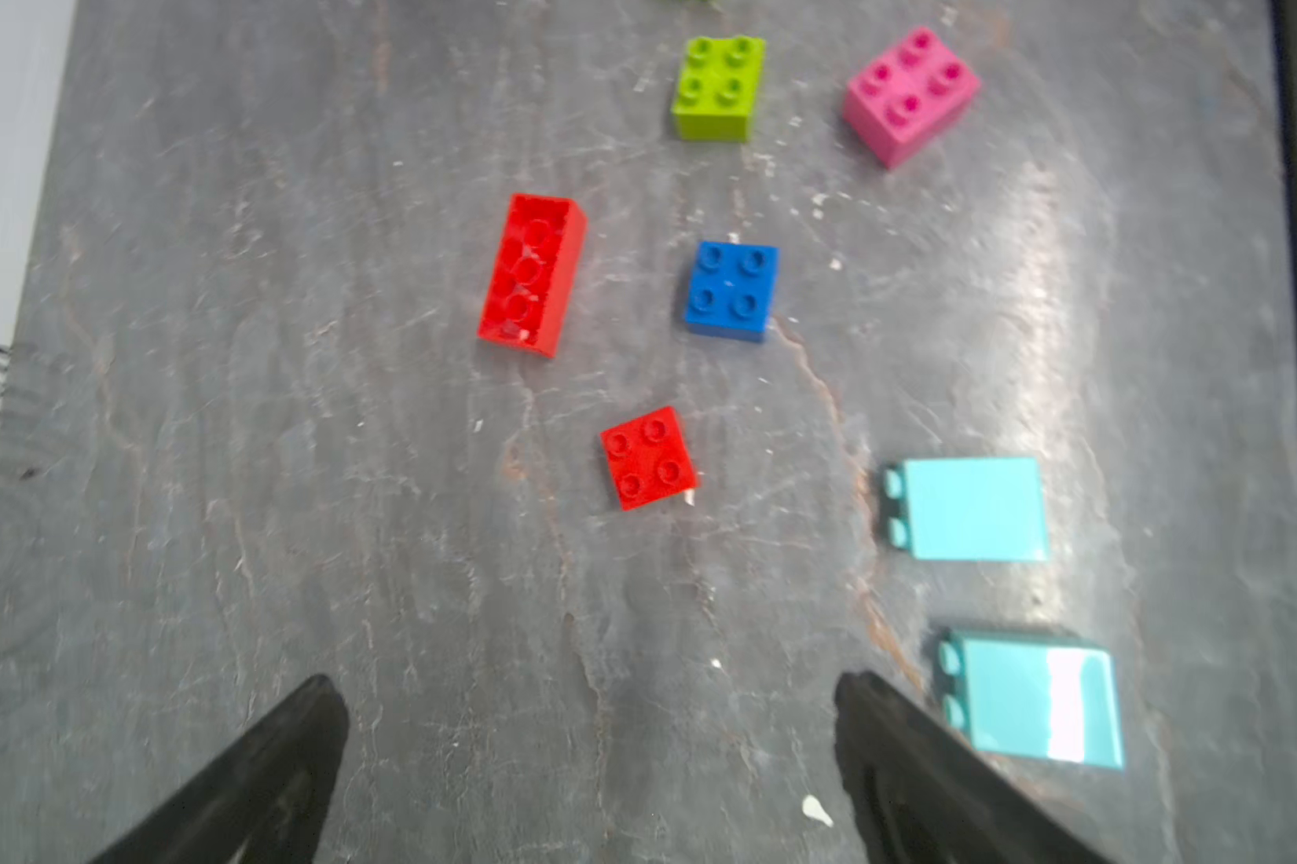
The blue brick measures 0.03 m across.
